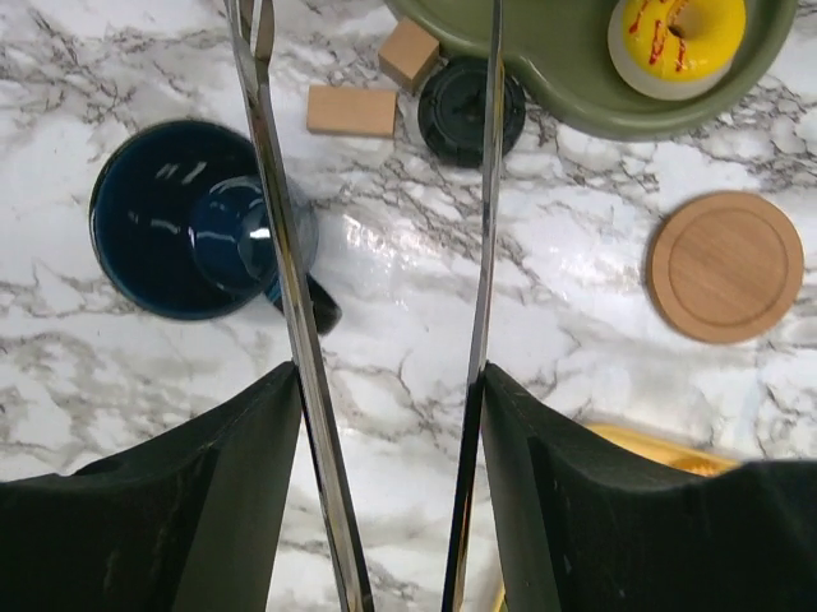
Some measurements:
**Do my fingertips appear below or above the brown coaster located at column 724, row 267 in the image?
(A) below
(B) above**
A

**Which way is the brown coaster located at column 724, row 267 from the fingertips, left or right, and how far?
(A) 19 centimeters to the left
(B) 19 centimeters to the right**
B

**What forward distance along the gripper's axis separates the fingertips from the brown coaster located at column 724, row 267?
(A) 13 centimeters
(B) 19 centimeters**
A

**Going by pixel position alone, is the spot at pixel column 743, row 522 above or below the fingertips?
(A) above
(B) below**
B

